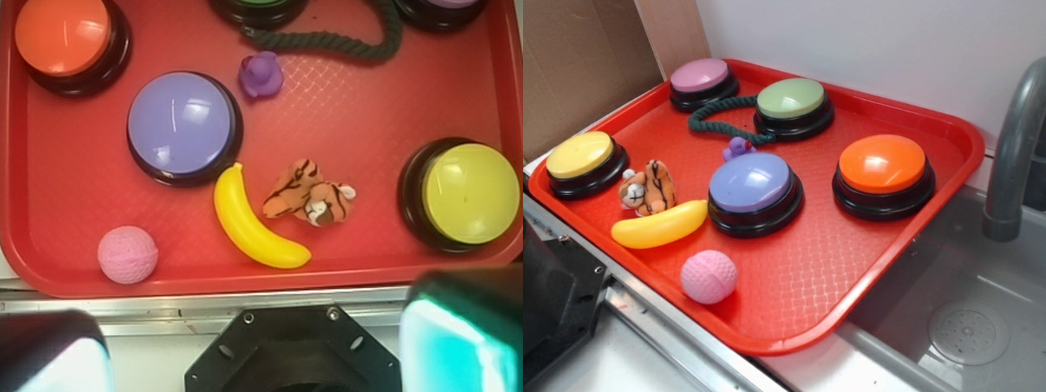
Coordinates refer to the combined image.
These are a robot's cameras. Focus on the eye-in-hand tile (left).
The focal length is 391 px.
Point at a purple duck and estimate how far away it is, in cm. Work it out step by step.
Pixel: (260, 76)
Edges: (253, 54), (267, 97)
Apparent size = sqrt((267 - 253)^2 + (97 - 54)^2) = 45 px
Actual size: about 3.2 cm
Distance from the camera = focal length * actual size / apparent size = 391 * 3.2 / 45 = 27.8 cm
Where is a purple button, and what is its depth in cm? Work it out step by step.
Pixel: (183, 126)
Edges: (127, 128), (242, 128)
Apparent size = 242 - 127 = 115 px
Actual size: about 8.2 cm
Distance from the camera = focal length * actual size / apparent size = 391 * 8.2 / 115 = 27.9 cm
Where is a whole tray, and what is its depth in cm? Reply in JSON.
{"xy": [68, 159], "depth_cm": 29.5}
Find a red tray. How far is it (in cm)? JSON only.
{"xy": [68, 261], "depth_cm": 28.9}
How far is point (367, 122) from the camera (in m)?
0.303
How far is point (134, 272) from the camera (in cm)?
27.0
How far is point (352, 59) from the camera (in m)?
0.306
